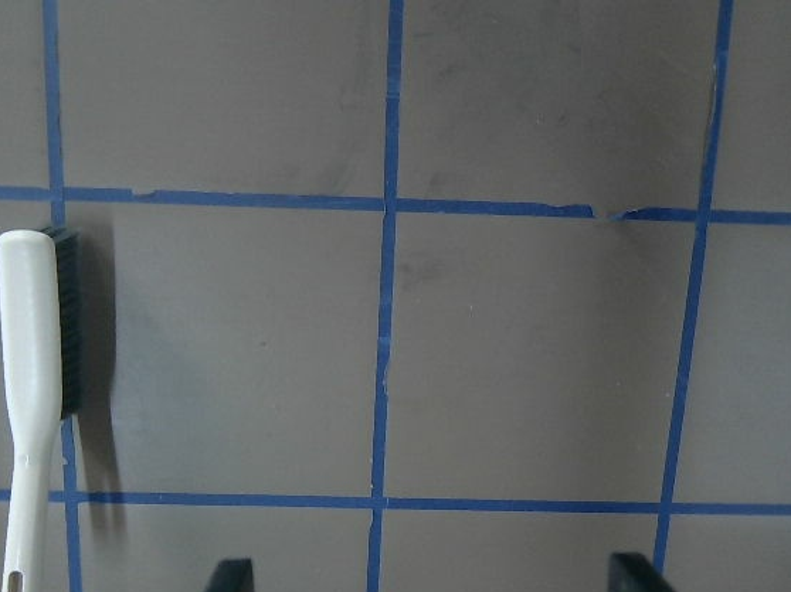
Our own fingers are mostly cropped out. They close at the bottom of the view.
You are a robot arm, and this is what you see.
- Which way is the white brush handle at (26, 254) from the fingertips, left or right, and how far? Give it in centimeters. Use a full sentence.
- Relative to the jaws, the side-to-side position of the white brush handle at (26, 254) is 24.7 cm left.
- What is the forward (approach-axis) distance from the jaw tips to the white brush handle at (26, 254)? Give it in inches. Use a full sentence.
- The along-axis distance from the fingertips to the white brush handle at (26, 254) works out to 11.2 in.
